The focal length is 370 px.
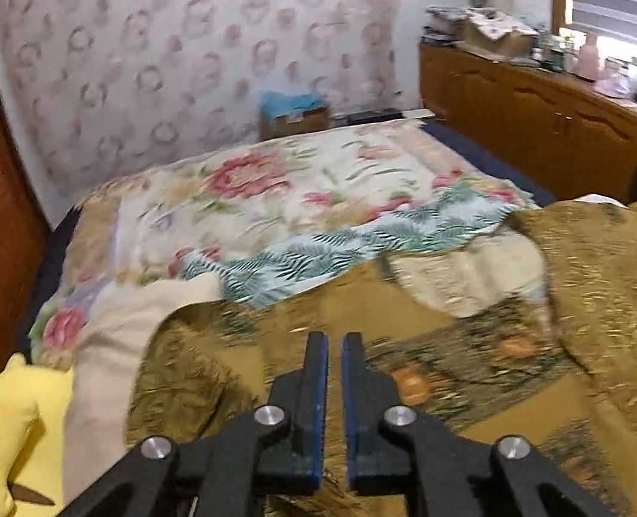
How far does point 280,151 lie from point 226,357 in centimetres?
113.3

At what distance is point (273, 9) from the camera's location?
162.0cm

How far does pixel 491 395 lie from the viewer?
0.233 m

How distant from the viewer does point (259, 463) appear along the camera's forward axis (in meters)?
0.065

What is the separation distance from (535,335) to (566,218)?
194mm

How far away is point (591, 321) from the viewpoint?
26.0 centimetres

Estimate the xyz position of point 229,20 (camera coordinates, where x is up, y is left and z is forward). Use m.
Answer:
(1.233, 0.478, 1.588)

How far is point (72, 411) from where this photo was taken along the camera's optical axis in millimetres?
228

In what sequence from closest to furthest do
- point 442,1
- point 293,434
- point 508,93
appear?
point 293,434 → point 508,93 → point 442,1

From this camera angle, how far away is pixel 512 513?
0.047 m

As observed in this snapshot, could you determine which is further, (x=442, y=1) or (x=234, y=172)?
(x=442, y=1)

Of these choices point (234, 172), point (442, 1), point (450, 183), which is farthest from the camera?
point (442, 1)

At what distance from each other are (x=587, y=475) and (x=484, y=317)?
160 mm

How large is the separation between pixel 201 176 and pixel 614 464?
128.2cm

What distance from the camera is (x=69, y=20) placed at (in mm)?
1245

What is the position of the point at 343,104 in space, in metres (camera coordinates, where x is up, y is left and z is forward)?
(0.908, -0.142, 2.046)

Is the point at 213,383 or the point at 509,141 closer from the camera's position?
the point at 213,383

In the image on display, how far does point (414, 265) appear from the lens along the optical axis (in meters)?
0.356

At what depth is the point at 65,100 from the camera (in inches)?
58.61

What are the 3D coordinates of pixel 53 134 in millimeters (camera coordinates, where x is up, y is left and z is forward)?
(663, 1478, 1564)

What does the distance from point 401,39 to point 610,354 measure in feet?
7.271

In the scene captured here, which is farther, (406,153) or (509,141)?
(509,141)

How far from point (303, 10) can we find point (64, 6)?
130.8 centimetres
